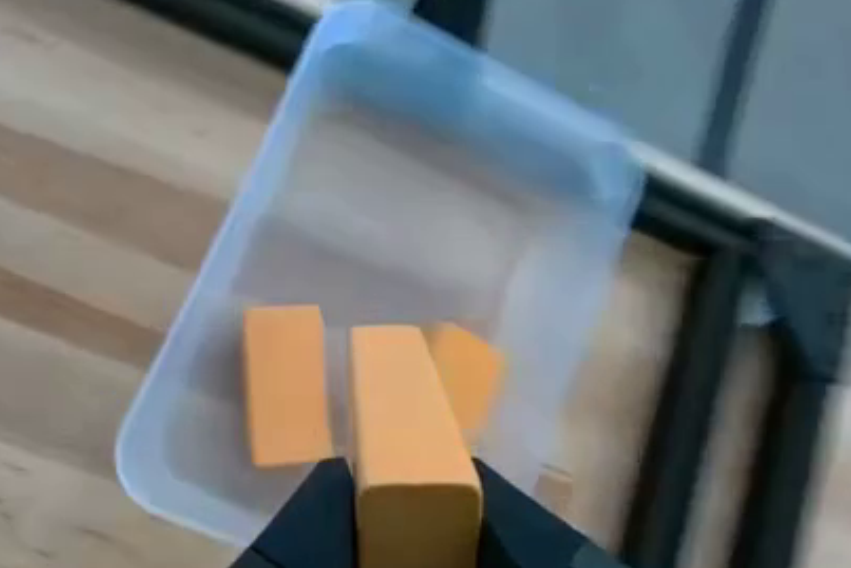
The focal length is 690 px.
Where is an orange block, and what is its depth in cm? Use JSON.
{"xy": [284, 328], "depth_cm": 26.7}
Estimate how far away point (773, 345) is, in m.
0.319
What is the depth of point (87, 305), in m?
0.270
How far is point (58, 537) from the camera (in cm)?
25.8
